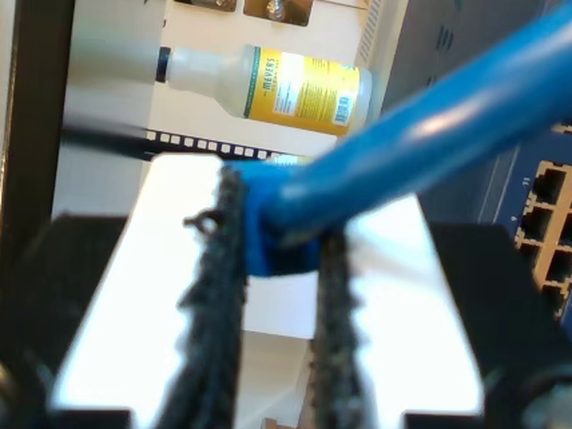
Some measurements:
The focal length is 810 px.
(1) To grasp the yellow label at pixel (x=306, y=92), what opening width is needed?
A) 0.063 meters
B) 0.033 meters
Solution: A
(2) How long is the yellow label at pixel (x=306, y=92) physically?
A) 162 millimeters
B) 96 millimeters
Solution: B
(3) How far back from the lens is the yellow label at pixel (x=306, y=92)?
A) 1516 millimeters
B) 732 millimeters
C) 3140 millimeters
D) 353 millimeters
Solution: B
